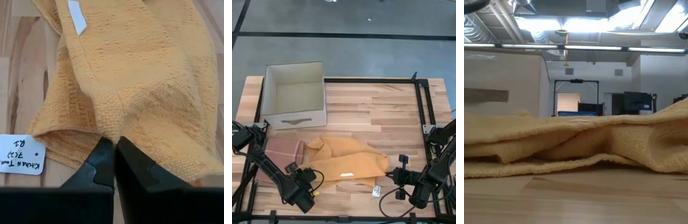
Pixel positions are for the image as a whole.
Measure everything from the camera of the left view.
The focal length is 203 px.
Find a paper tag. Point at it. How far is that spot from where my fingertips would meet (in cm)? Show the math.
Where the fingertips would meet: at (115, 146), depth ≈ 10.9 cm
Paper tag: at (16, 162), depth ≈ 19.0 cm
Forward = object depth - fingertip depth = 19.0 - 10.9 = 8.1 cm
Right of the fingertips ≈ -8.5 cm
Down from the fingertips ≈ 2.9 cm
Straight-line distance = √(forward² + right² + down²) = √(8.1² + (-8.5)² + 2.9²) = 12.1 cm
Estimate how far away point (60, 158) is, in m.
0.20
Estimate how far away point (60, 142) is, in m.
0.20
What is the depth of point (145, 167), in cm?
7.1
